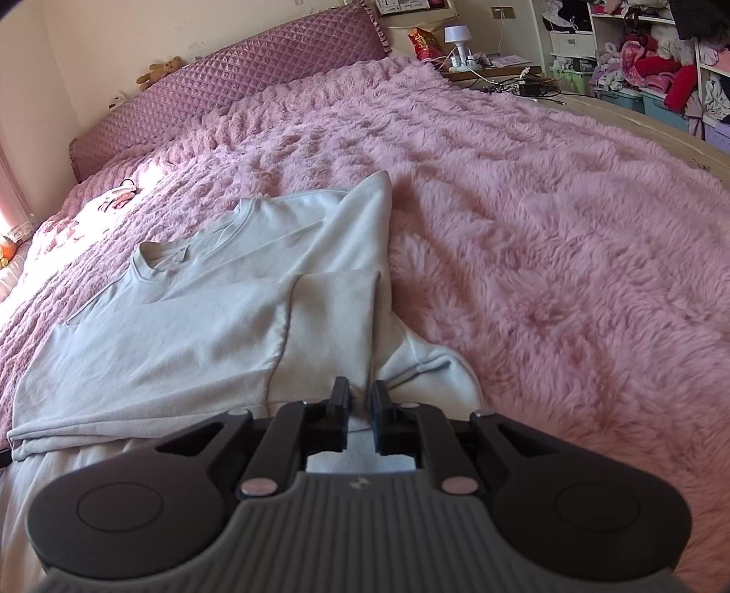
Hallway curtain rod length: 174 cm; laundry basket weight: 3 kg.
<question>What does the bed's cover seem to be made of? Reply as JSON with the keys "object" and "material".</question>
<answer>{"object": "bed cover", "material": "fluffy faux fur or plush fabric"}</answer>
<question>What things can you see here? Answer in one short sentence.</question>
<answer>I can see a bed with a fluffy cover, a quilted headboard, a pale folded shirt, a small lamp, a teddy bear, shelves of clothes and a black gripper.</answer>
<question>I'm checking: the purple quilted headboard at (227, 77) further than 240 cm from the camera? Return a boolean.</question>
<answer>false</answer>
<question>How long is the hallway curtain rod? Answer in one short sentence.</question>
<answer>The hallway curtain rod is 174 cm long.</answer>
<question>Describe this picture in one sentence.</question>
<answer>A black two-fingered gripper is at a light-coloured shirt that lies partly folded on a fluffy pink bed, with cluttered shelves in the background.</answer>
<question>Work out how far the surface at (241, 251) is from the camera's viewpoint. (in cm) Leave out the unit.</question>
<answer>32.1</answer>
